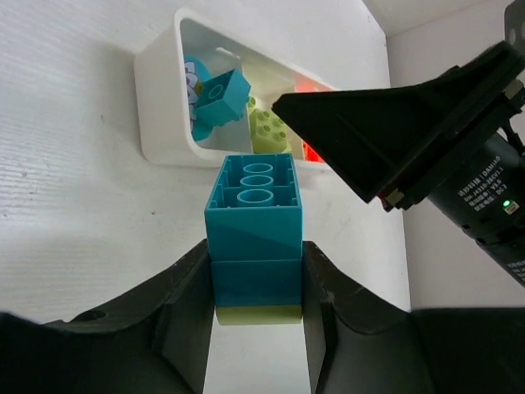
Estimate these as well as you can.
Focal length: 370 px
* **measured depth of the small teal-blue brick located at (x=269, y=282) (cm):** 13.2
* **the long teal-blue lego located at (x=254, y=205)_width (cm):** 3.2
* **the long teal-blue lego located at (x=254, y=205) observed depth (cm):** 12.7
